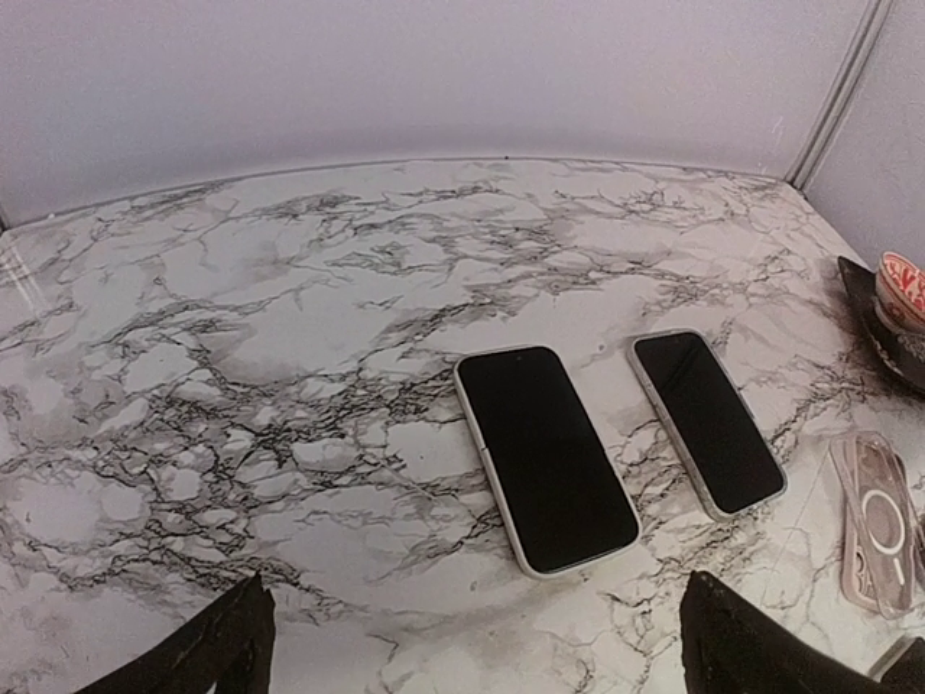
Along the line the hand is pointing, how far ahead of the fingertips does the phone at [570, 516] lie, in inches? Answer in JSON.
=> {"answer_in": 5.4}
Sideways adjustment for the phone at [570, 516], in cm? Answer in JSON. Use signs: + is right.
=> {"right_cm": 5.4}
